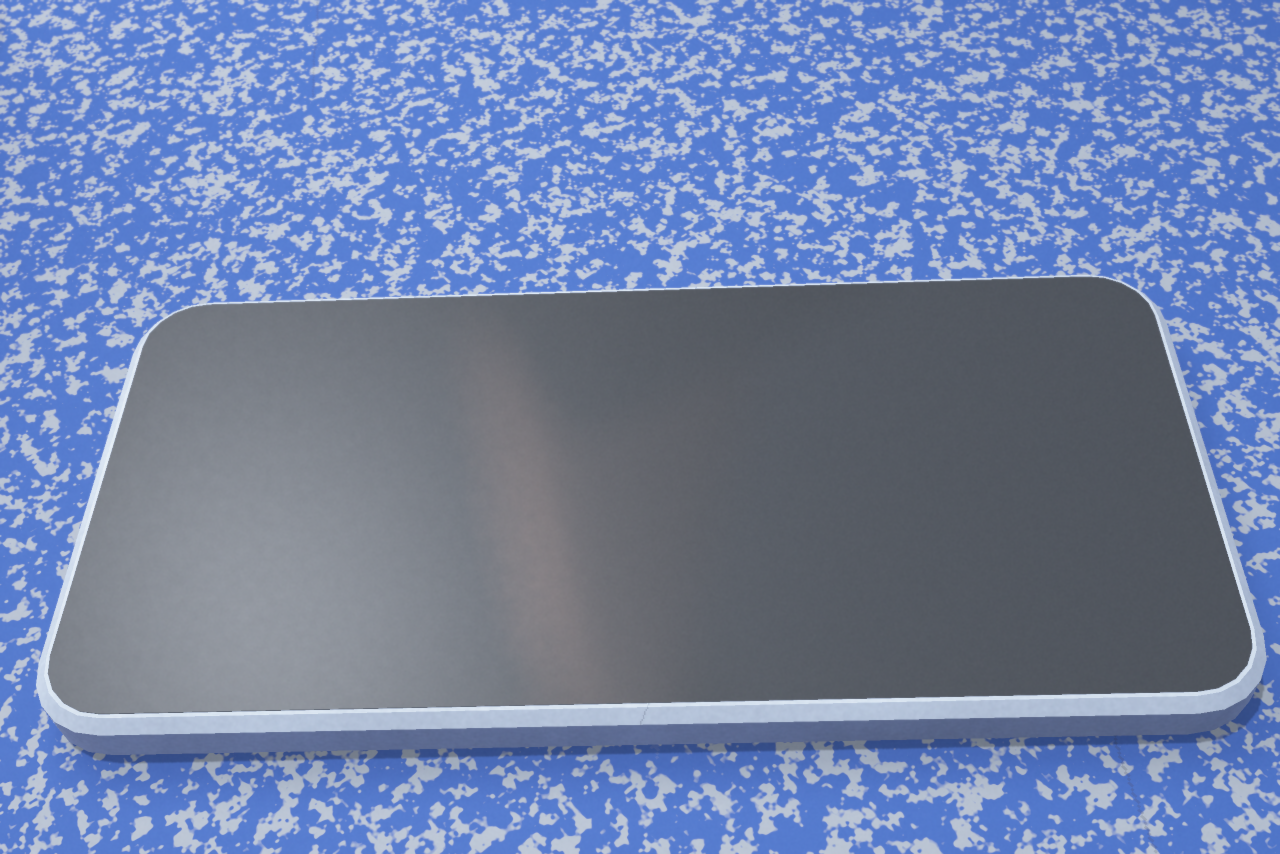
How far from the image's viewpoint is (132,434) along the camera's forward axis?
204mm

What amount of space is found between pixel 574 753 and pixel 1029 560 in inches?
2.41

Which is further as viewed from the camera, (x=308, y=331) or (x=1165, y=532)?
(x=308, y=331)

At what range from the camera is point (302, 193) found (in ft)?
0.811

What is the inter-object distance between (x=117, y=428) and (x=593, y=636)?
76mm

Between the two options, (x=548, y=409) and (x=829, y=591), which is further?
(x=548, y=409)

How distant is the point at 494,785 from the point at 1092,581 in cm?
7.7

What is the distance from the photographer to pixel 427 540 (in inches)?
7.47

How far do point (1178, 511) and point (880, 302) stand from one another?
51 mm

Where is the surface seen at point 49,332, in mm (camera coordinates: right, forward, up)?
(-92, 229, 15)

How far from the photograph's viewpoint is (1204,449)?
7.66 inches

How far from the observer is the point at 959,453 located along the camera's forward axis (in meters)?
0.195

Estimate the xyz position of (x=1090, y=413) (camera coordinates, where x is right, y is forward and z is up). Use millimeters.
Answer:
(61, 198, 2)

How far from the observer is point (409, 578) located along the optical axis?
18.6 cm

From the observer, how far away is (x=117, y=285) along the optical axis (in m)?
0.235

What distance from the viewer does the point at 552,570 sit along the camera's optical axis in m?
0.186

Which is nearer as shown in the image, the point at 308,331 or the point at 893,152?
the point at 308,331
